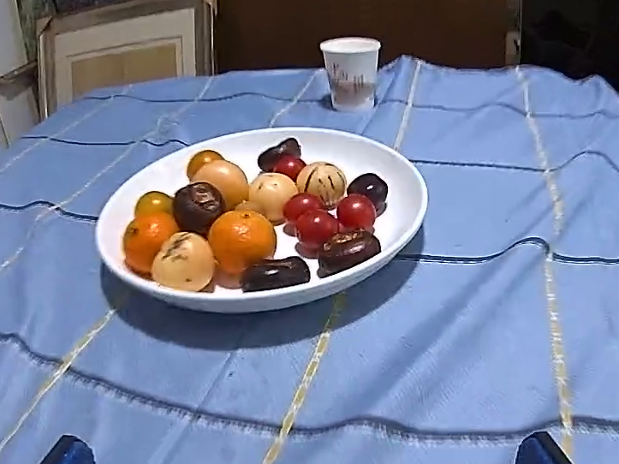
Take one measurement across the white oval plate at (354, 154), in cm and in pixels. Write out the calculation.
True size ≈ 25.1 cm
Opposite edges: (97, 247), (427, 192)
Apparent size = √((427 − 97)² + (247 − 192)²) = 335 px
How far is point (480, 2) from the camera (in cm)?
121.5
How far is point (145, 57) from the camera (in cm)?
143.6
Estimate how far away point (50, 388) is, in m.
0.307
